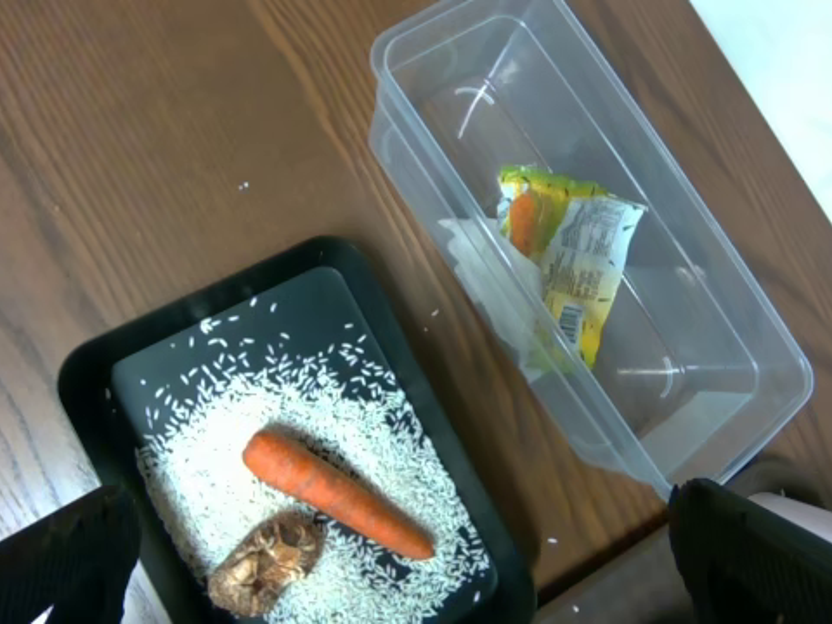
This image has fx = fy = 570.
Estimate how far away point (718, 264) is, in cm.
35.8
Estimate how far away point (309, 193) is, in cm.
39.4
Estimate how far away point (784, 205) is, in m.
0.484
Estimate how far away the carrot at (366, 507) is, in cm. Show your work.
Actual size ≈ 13.1 cm
Endpoints: (249, 445), (431, 542)
Size in the image = √((431 - 249)² + (542 - 445)²) = 206 px
Distance from the camera = focal length × actual size / size in the image = 570 × 13.1 / 206 = 36.2 cm
